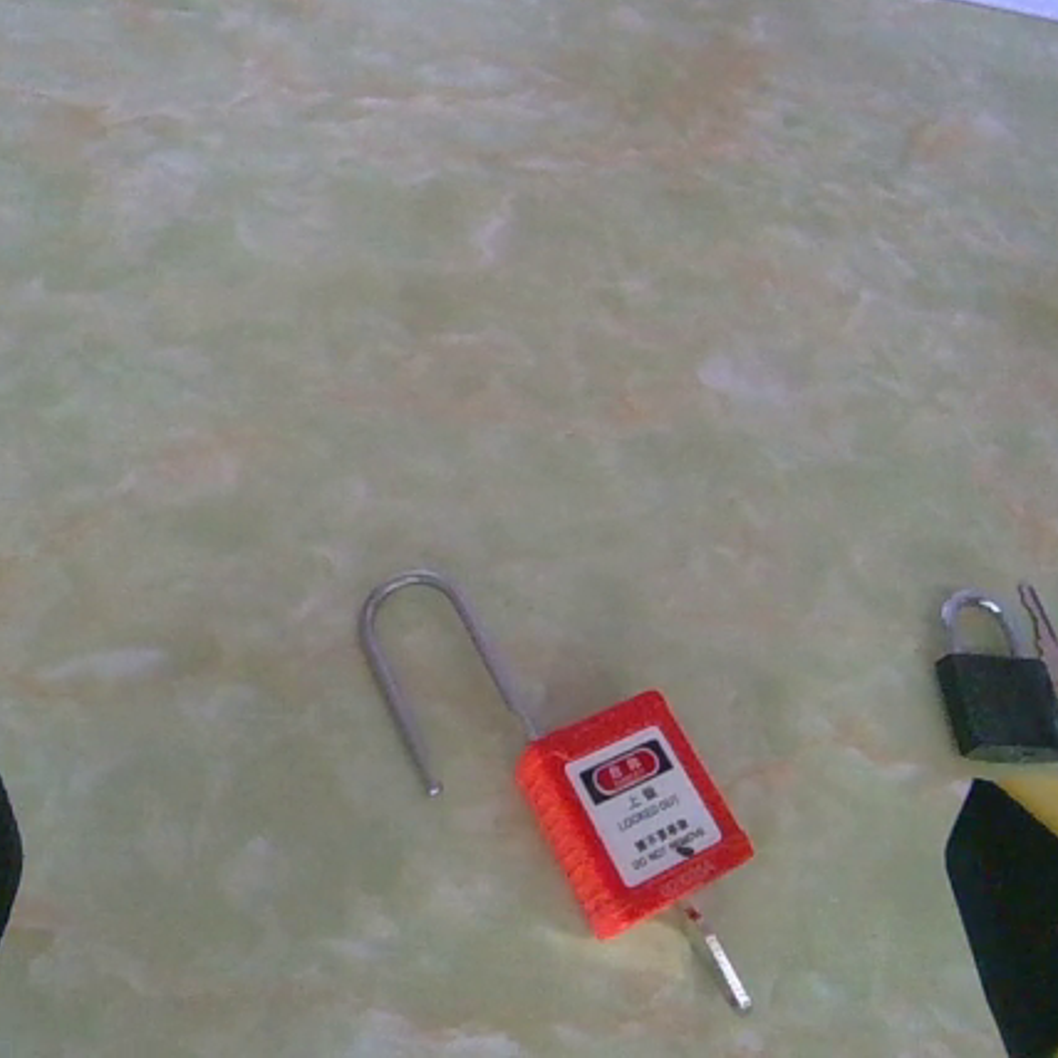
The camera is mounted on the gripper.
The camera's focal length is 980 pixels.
- If you nudge a selection box from the small dark padlock @ 1007,717 to the red padlock @ 638,823 on this image using arrow keys, do you press left or right?
(a) left
(b) right
- (a)
- If the arms must not cross, with one working from the image's left and the other from its right, which object goes to the left arm, the red padlock @ 638,823 or the small dark padlock @ 1007,717?
(a) the small dark padlock
(b) the red padlock
- (b)
